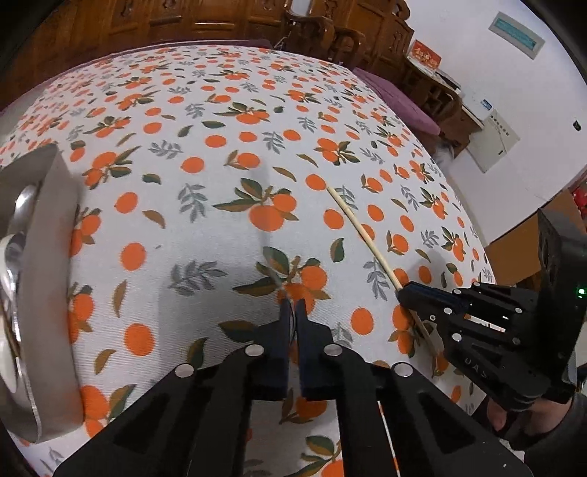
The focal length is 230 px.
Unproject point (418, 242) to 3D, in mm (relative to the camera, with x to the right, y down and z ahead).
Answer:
(140, -8, 224)

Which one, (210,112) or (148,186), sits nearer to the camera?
(148,186)

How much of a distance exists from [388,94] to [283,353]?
1080 mm

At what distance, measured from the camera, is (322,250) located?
17.8cm

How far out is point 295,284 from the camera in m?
0.159

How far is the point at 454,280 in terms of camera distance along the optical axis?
220 millimetres

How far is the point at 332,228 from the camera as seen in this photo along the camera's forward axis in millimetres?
192

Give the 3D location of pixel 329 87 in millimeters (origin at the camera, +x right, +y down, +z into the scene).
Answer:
(72, -320, 357)

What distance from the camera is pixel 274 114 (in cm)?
24.8

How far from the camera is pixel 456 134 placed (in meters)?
1.086

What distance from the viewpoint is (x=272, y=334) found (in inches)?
3.68

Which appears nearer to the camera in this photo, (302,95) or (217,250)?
(217,250)

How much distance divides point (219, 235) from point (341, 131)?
226mm

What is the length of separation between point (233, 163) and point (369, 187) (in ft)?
0.485

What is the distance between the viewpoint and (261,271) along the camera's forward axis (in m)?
0.155

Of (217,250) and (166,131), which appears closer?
(217,250)

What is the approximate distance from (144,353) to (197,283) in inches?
2.34
